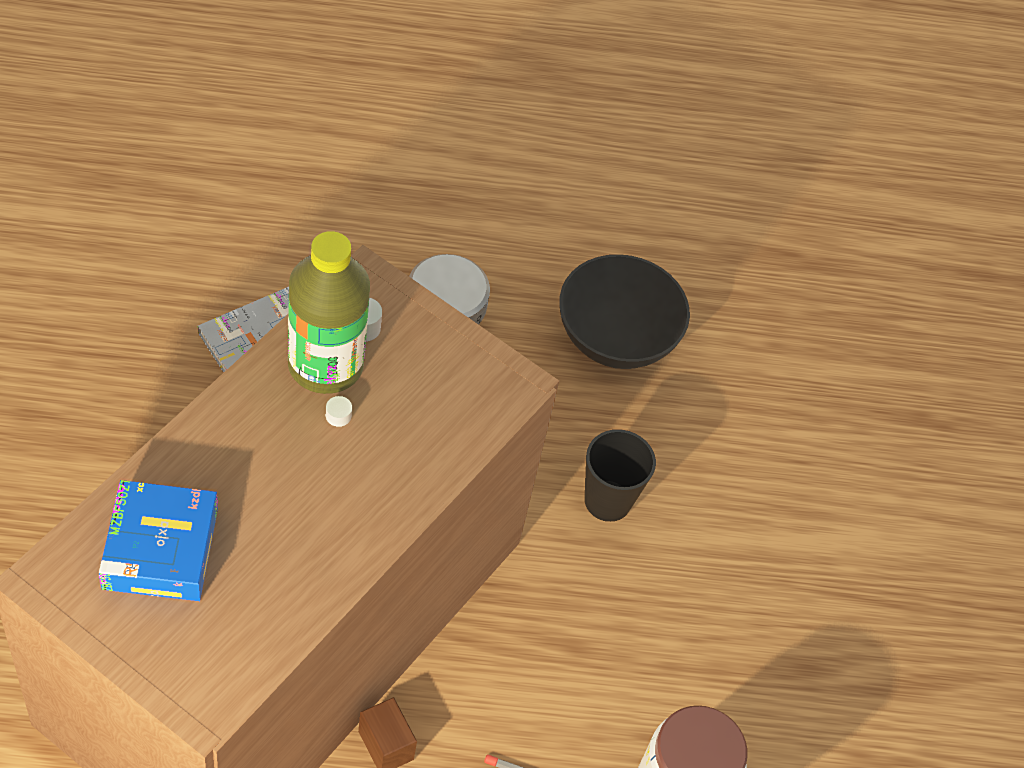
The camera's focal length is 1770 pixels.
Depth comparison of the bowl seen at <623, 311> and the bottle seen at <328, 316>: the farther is the bowl.
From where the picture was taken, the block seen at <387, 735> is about 1.53 m away.
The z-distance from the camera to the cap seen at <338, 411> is 1.43 m.
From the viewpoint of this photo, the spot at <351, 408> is 1.43 m away.
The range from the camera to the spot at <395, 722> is 1.54 m.
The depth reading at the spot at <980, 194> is 2.02 m.
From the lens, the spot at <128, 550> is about 1.32 m away.
